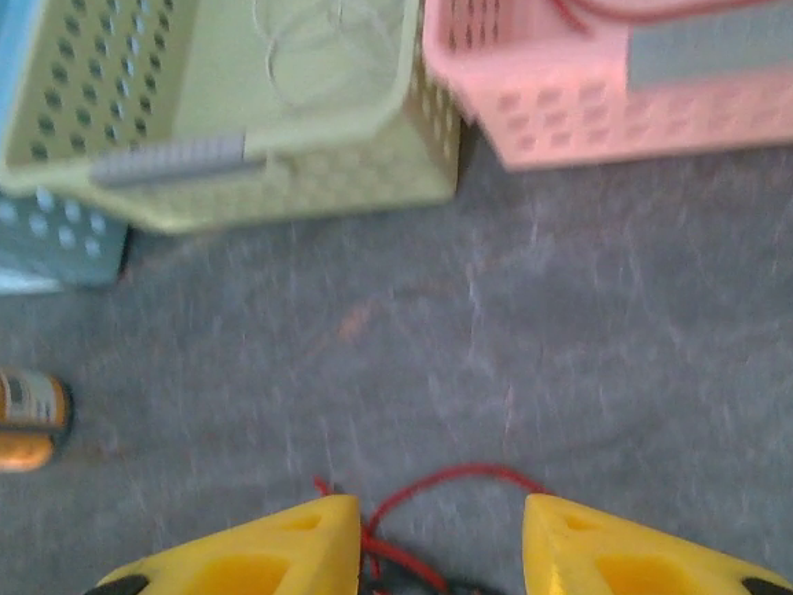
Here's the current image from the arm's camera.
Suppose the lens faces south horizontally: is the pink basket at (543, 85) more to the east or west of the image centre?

west

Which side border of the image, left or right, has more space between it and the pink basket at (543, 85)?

left

